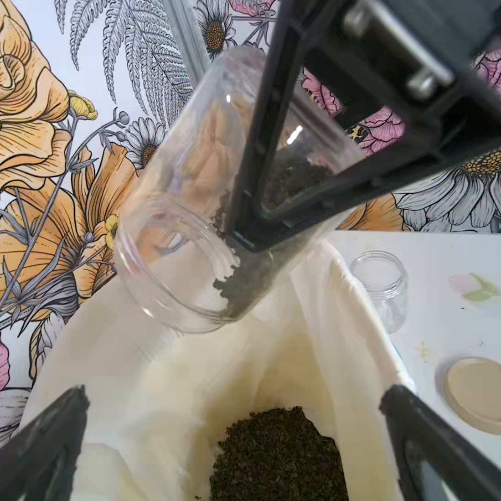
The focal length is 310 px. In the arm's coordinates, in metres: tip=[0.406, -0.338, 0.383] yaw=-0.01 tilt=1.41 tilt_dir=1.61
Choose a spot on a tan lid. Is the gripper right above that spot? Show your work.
Tan lid: at (487, 396)
Going straight down, the gripper lands: below the image
Offset right in the image ≈ 0.207 m
Offset up in the image ≈ 0.144 m
Image right, in the arm's axes = (cos(yaw), sin(yaw)) = (cos(-0.01), sin(-0.01)) = (1.000, -0.010)
Image up, in the arm's axes = (-sin(yaw), cos(yaw)) = (0.010, 1.000)
Move = offset right × image right + offset up × image up = 0.207 × (1.000, -0.010) + 0.144 × (0.010, 1.000) = (0.208, 0.142) m
Goal = tip + move = (0.406, -0.338) + (0.208, 0.142) = (0.614, -0.196) m
Length of the move = √(0.208² + 0.142²) = 0.252 m
Lined up (within 0.02 m)? 0.252 ≥ 0.02, so no
